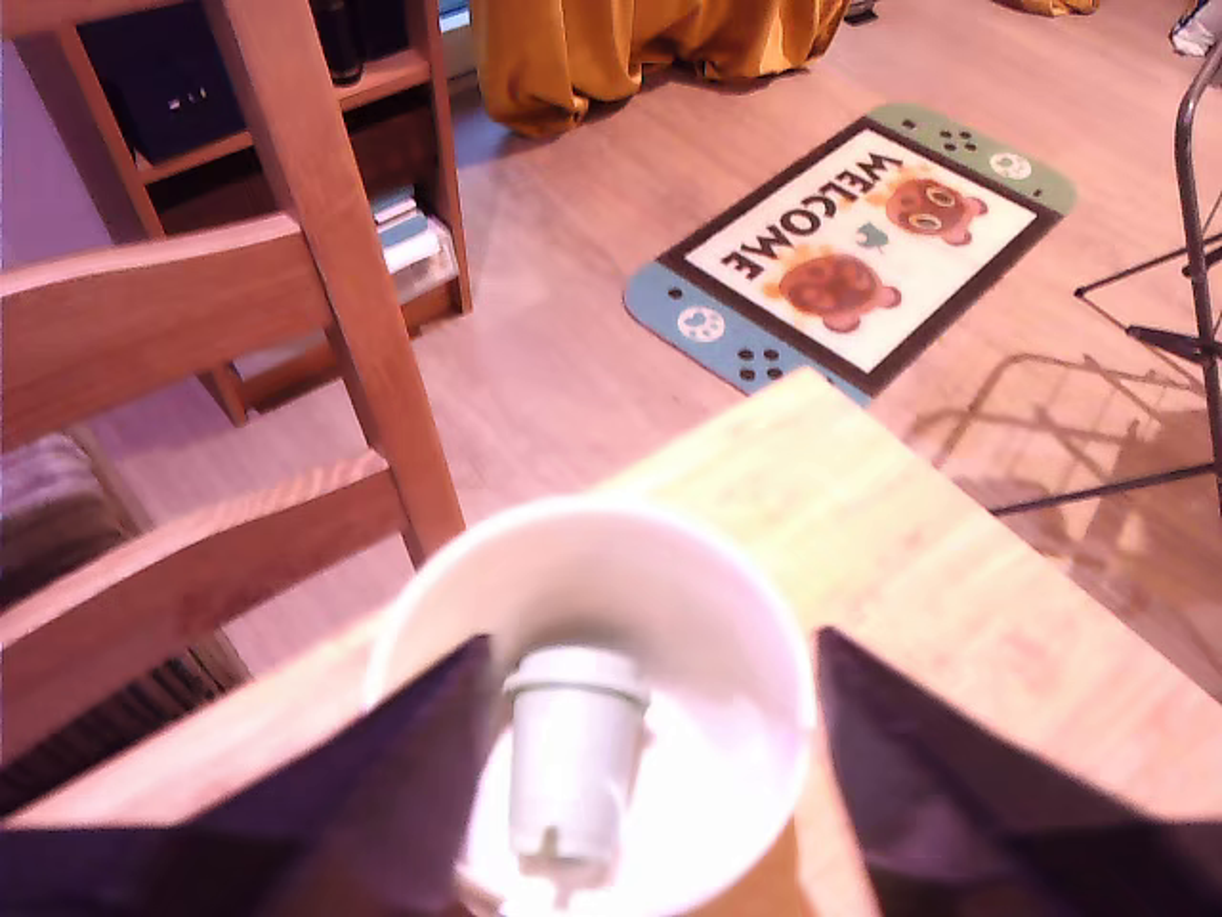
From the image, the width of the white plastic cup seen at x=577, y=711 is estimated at 25 millimetres.
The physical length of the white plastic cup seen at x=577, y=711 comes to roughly 44 millimetres.
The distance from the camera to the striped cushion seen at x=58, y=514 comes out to 418 millimetres.
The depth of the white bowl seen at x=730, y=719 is 177 millimetres.
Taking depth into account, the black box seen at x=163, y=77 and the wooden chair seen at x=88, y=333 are 708 millimetres apart.
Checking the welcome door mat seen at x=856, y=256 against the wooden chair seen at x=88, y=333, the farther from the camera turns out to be the welcome door mat.
